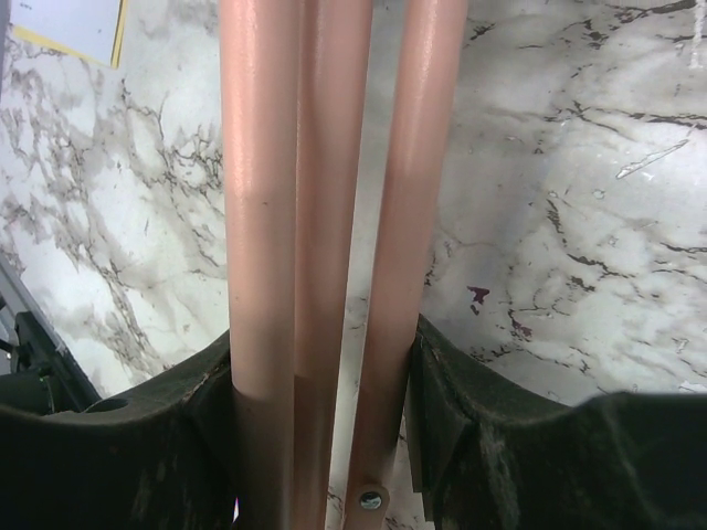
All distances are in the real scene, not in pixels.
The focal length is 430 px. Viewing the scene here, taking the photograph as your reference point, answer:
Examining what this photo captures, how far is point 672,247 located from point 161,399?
0.124 meters

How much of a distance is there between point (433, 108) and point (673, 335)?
0.086 meters

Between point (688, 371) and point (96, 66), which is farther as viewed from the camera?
point (96, 66)

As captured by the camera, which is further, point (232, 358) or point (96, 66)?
point (96, 66)

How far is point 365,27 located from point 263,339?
6.5cm

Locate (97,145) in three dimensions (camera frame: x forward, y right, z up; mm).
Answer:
(302, -182, 87)

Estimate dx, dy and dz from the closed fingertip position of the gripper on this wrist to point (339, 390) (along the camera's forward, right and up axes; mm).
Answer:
(29, -1, -31)

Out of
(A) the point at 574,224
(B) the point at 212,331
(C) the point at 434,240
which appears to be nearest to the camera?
(A) the point at 574,224

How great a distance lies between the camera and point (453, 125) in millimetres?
144

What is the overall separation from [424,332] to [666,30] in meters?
0.099

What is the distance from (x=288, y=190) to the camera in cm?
7.8

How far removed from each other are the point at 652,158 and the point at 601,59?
0.102 ft

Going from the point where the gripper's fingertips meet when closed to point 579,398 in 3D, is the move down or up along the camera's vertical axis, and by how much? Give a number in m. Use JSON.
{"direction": "down", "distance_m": 0.018}

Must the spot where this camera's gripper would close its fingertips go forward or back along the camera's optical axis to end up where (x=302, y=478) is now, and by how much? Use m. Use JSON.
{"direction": "back", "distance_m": 0.027}

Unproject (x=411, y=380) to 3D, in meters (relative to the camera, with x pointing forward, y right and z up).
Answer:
(0.088, 0.011, -0.023)

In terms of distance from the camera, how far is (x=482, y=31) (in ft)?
0.449

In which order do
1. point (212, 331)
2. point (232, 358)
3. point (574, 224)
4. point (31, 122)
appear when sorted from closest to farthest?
1. point (232, 358)
2. point (574, 224)
3. point (212, 331)
4. point (31, 122)

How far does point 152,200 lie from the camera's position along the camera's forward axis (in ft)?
0.855

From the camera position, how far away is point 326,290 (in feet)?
0.335

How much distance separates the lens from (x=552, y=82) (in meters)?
0.125

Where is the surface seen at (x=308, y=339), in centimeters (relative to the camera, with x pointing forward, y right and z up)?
(10.6, -1.2, -1.7)

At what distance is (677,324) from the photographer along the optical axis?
110 mm

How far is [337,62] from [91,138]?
298mm

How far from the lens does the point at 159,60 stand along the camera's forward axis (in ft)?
0.819

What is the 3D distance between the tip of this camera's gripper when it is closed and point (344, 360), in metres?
0.032

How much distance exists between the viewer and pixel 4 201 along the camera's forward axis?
43.4 centimetres

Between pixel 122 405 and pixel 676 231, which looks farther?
pixel 676 231
